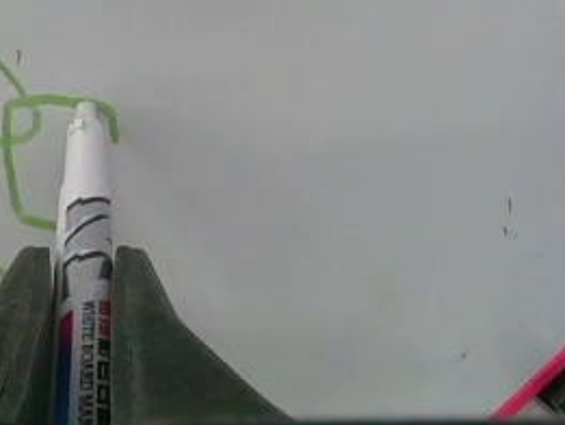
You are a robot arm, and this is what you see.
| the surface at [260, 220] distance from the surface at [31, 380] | 0.121 m |
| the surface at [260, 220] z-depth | 0.211 m |
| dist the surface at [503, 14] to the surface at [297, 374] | 0.106 m |
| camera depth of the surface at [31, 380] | 0.093 m |
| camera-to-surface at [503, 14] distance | 0.212 m |
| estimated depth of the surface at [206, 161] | 0.197 m |
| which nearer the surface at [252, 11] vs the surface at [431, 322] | the surface at [252, 11] |
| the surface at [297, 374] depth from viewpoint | 0.238 m |
